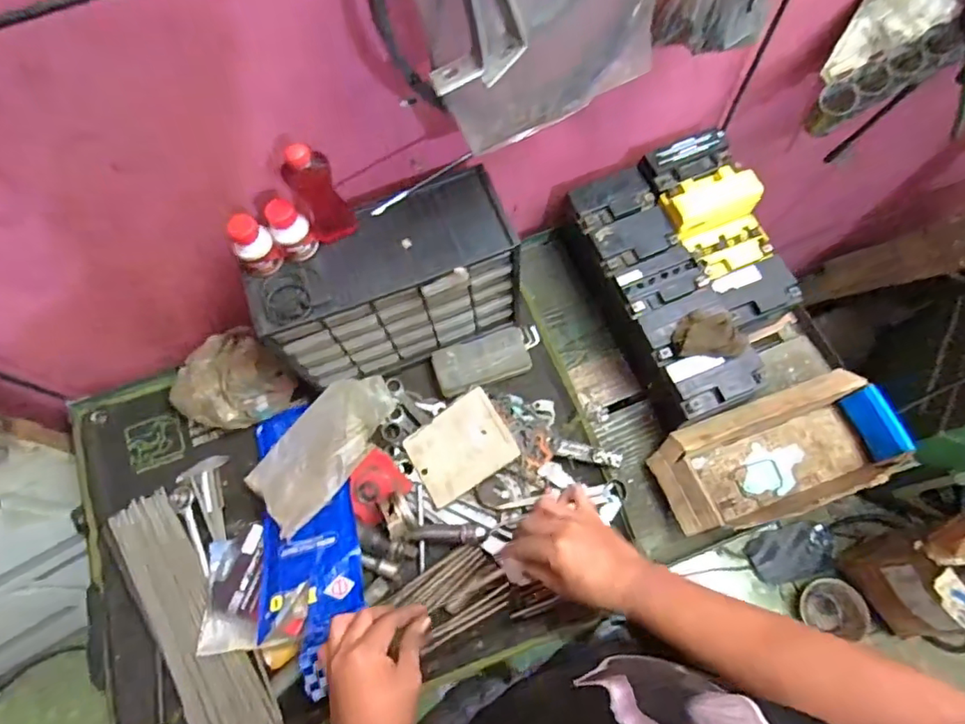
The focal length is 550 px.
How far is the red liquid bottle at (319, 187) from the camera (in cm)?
56.4
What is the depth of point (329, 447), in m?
0.682
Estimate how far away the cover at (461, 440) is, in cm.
68.5
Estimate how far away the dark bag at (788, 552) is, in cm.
134.2
